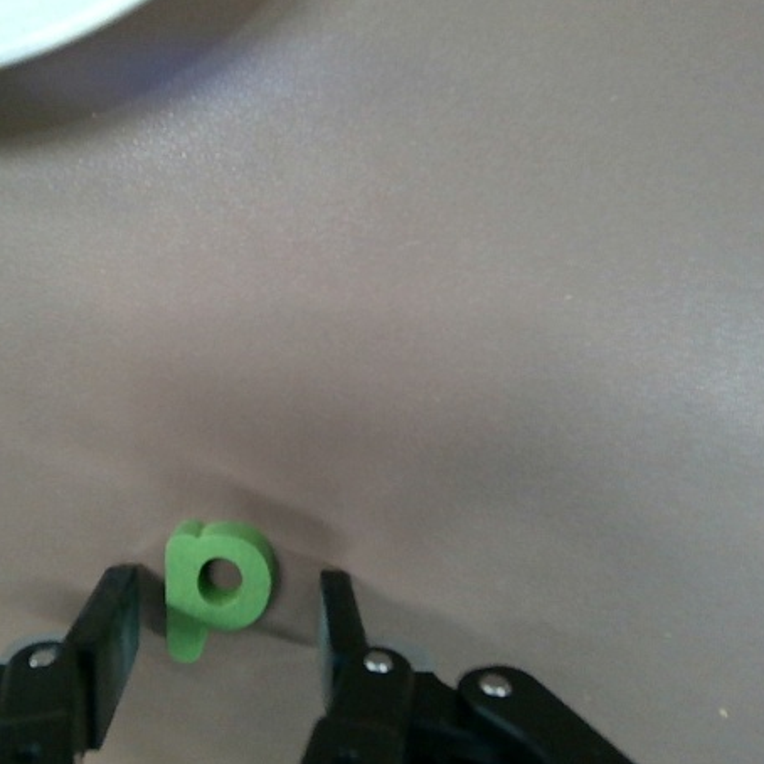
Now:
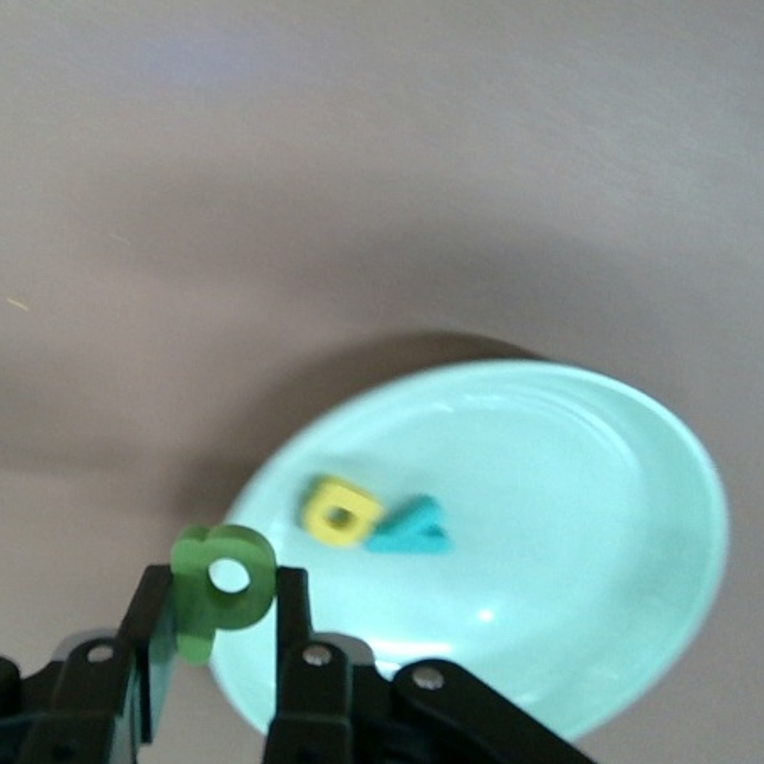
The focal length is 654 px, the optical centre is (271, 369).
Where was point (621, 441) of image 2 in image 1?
out of view
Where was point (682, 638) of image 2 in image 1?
out of view
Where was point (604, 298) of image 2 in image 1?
out of view
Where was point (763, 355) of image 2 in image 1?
out of view
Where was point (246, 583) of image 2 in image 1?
moved
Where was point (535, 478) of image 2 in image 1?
out of view
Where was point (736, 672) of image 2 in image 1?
out of view
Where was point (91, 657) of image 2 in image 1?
on the gripper
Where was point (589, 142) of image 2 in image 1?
out of view
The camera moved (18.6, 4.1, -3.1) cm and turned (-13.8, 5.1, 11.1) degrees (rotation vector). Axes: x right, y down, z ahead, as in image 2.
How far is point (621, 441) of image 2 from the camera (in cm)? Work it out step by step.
Same point in image 1: out of view, so can't triangulate
Depth by eye ≈ 24.2 cm
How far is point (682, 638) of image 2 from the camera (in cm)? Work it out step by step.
Same point in image 1: out of view, so can't triangulate
Depth by eye ≈ 26.3 cm
